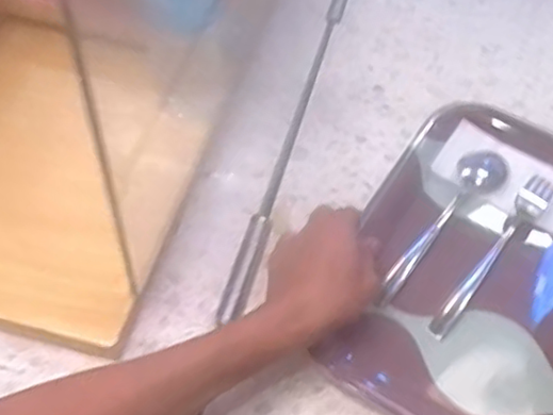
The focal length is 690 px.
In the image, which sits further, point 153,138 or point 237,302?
point 153,138

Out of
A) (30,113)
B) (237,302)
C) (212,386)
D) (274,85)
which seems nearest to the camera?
(212,386)

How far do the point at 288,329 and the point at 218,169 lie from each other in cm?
21.5

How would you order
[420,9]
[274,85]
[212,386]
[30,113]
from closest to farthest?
[212,386], [30,113], [274,85], [420,9]

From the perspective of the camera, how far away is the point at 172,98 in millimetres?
668

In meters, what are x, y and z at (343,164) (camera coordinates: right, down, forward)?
(0.064, -0.041, 0.653)

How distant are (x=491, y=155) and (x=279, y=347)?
30.3 centimetres

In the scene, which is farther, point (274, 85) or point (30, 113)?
point (274, 85)

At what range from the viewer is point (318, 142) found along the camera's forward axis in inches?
26.36

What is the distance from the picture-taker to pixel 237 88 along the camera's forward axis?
2.281ft

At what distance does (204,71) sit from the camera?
696 millimetres

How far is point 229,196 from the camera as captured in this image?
0.617m

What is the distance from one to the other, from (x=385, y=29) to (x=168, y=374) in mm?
497

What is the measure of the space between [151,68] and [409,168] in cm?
26.6

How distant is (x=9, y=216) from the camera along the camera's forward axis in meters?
0.562

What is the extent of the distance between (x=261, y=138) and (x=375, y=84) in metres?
0.150

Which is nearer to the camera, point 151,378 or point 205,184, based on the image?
point 151,378

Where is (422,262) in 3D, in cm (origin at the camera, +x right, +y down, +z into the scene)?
(12.2, 4.6, 57.7)

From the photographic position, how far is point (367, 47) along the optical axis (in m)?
0.757

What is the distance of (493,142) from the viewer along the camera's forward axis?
0.645m

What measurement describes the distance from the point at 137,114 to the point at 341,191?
203 mm

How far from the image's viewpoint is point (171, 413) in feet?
1.413

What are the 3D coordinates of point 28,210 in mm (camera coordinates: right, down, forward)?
(-199, 2, 563)
